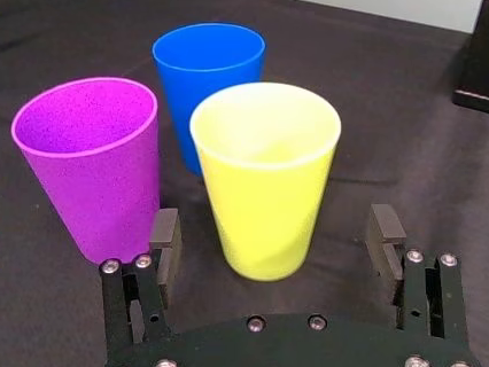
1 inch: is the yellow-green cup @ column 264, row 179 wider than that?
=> yes
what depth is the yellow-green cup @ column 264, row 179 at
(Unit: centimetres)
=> Around 16.7 centimetres.
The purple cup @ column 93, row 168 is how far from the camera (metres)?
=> About 0.182 metres.
